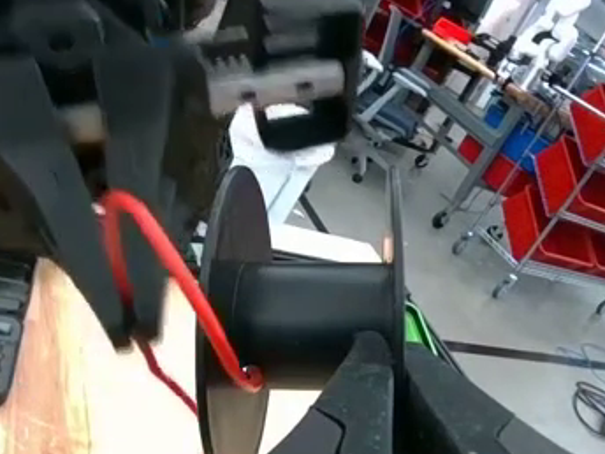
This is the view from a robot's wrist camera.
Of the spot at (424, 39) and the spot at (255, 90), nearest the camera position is the spot at (255, 90).
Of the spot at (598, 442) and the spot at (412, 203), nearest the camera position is the spot at (598, 442).
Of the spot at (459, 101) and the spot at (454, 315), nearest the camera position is the spot at (454, 315).
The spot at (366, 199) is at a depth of 3.56 m.
